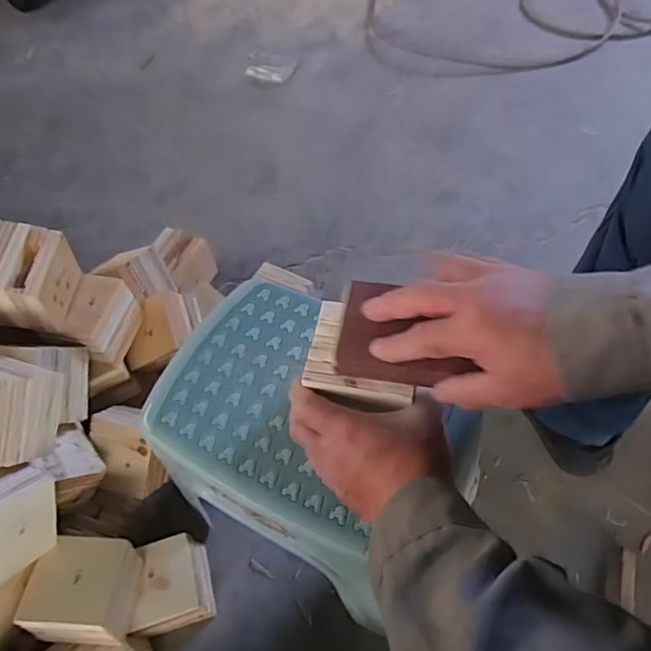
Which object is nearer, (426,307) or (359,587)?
(426,307)

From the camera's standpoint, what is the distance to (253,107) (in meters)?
1.30

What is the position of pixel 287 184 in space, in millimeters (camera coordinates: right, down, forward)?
(-78, -290, 1169)

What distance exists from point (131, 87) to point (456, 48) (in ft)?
2.60

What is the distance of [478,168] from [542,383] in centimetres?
89.3

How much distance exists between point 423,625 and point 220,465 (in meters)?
0.28

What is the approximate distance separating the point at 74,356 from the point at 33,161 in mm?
765

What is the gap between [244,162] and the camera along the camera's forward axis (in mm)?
1210

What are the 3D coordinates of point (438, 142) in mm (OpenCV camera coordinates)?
(243, -389, 1201)

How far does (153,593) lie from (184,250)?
551mm

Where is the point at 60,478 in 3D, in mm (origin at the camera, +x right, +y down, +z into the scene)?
(-310, 180, 660)

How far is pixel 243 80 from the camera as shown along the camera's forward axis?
135.8cm

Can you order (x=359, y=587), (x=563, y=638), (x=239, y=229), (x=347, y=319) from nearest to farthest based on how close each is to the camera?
(x=563, y=638) → (x=347, y=319) → (x=359, y=587) → (x=239, y=229)

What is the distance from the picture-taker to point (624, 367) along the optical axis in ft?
1.05

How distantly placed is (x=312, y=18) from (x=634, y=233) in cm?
132.3

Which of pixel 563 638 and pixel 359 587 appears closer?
pixel 563 638

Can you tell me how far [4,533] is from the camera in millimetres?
567

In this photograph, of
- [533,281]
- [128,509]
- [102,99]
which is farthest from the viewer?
[102,99]

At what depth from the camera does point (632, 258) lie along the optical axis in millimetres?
511

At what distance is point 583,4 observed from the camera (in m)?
1.43

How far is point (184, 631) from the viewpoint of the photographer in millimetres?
738

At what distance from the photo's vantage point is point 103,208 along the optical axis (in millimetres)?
1192
